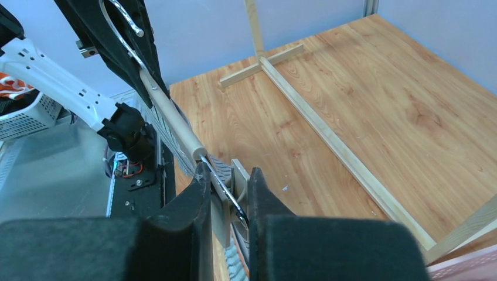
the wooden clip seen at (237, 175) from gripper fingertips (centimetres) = 2.0
